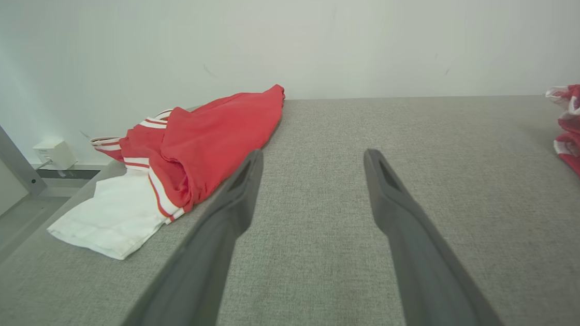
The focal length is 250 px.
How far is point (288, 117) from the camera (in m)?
0.392
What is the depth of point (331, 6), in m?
0.537
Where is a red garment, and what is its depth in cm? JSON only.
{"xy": [187, 146], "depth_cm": 27.1}
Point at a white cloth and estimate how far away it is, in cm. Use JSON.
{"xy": [109, 225], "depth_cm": 23.3}
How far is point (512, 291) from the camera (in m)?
0.166
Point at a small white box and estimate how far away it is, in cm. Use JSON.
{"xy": [53, 150], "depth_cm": 71.2}
